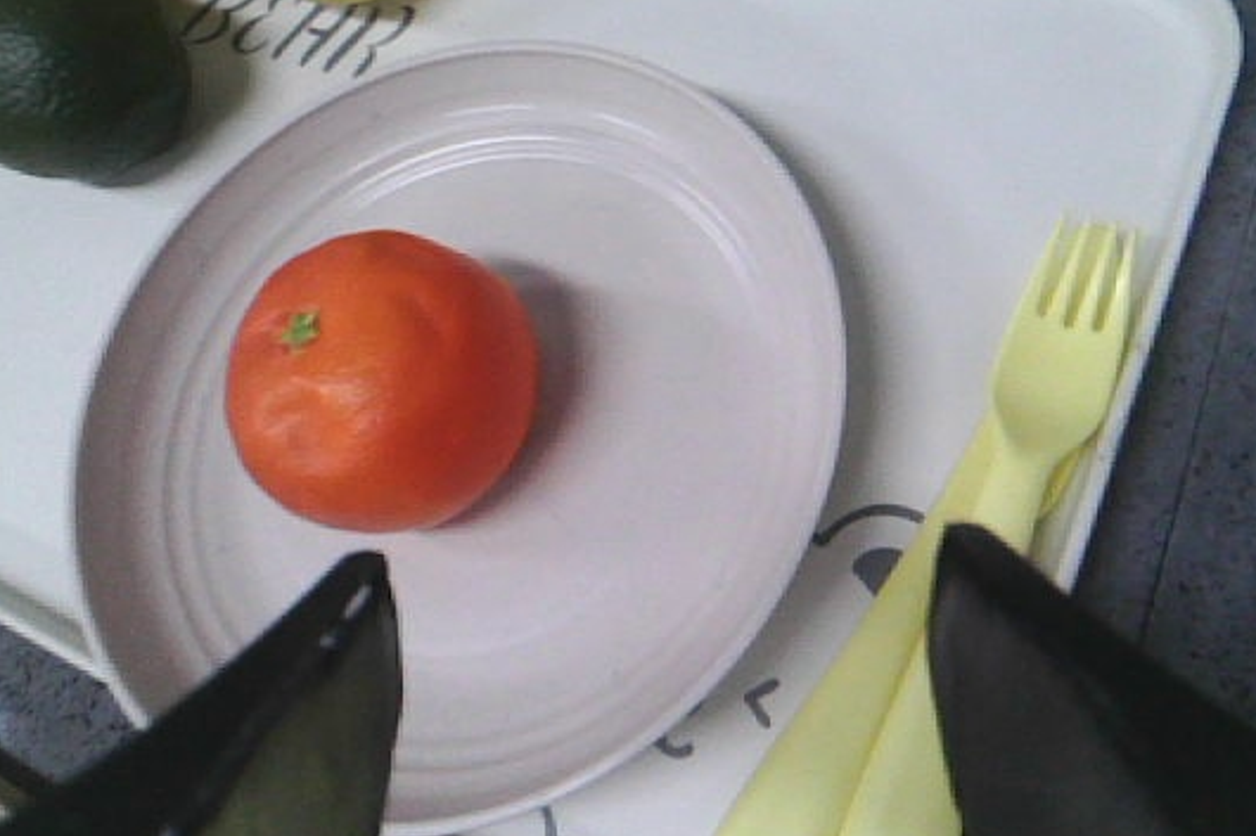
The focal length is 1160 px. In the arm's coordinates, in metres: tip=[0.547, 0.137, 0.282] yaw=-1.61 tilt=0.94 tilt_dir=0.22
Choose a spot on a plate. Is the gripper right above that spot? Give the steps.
Plate: at (591, 600)
Spot straight below the gripper: (899, 791)
Gap right in the picture ≈ -0.064 m
Gap up in the picture ≈ 0.046 m
Picture right, in the arm's axes = (cos(yaw), sin(yaw)) = (cos(-1.61), sin(-1.61)) = (-0.039, -0.999)
Picture up, in the arm's axes = (-sin(yaw), cos(yaw)) = (0.999, -0.039)
Move = gap right × picture right + gap up × picture up = -0.064 × (-0.039, -0.999) + 0.046 × (0.999, -0.039) = (0.048, 0.062) m
Target = tip + move = (0.547, 0.137) + (0.048, 0.062) = (0.595, 0.199) m
Length of the move = √(0.048² + 0.062²) = 0.078 m
Lined up (within 0.02 m)? 0.078 ≥ 0.02, so no
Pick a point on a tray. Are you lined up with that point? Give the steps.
Tray: at (963, 79)
Spot straight below the gripper: (899, 791)
Gap right in the picture ≈ 0.038 m
Gap up in the picture ≈ 0.162 m
Picture right, in the arm's axes = (cos(yaw), sin(yaw)) = (cos(-1.61), sin(-1.61)) = (-0.039, -0.999)
Picture up, in the arm's axes = (-sin(yaw), cos(yaw)) = (0.999, -0.039)
Move = gap right × picture right + gap up × picture up = 0.038 × (-0.039, -0.999) + 0.162 × (0.999, -0.039) = (0.160, -0.044) m
Target = tip + move = (0.547, 0.137) + (0.160, -0.044) = (0.707, 0.093) m
Length of the move = √(0.160² + (-0.044)²) = 0.166 m
Lined up (within 0.02 m)? 0.166 ≥ 0.02, so no
